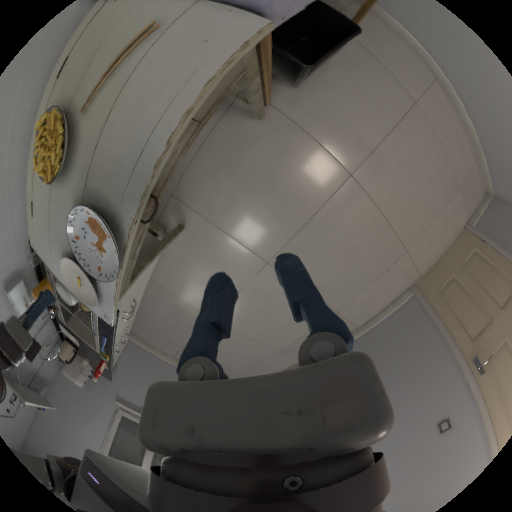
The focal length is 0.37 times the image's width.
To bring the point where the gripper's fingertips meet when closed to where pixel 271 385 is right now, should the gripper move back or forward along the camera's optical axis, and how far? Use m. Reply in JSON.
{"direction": "back", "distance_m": 0.083}

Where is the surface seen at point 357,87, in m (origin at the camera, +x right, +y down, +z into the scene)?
(0.595, -0.988, 0.673)

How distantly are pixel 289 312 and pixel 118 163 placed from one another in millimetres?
1534

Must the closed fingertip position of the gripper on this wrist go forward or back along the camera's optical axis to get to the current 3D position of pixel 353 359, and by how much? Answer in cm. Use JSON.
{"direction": "back", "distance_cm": 8.4}

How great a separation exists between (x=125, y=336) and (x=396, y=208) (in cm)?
265.1

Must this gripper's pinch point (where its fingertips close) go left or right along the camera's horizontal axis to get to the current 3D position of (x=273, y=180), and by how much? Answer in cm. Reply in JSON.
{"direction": "right", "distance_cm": 10.2}

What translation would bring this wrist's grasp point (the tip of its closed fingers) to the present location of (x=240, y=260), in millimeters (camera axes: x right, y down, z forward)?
(-108, 17, 1189)

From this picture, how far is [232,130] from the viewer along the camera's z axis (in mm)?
893

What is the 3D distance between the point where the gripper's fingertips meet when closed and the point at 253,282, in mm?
1291

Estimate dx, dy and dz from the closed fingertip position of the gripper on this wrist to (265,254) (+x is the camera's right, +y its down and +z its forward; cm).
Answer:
(6.5, -2.4, 115.1)

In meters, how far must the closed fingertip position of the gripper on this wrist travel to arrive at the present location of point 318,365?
0.084

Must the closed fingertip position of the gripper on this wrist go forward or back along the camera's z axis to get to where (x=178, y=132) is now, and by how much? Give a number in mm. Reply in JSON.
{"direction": "forward", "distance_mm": 118}

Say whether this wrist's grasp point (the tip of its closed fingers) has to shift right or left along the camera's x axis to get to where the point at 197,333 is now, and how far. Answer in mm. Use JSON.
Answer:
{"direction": "left", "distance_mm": 29}

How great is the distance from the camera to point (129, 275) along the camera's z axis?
1.896 ft

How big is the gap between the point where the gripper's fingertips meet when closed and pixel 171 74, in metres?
0.342

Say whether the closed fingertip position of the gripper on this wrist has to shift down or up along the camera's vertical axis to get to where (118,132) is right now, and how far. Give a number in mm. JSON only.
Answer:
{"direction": "up", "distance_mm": 242}

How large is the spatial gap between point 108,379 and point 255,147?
2.671 metres

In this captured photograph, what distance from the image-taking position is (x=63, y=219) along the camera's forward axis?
32.3cm

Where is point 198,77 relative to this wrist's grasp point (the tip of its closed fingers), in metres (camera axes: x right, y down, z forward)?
(-0.088, -0.289, 0.066)

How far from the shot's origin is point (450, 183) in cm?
83.3
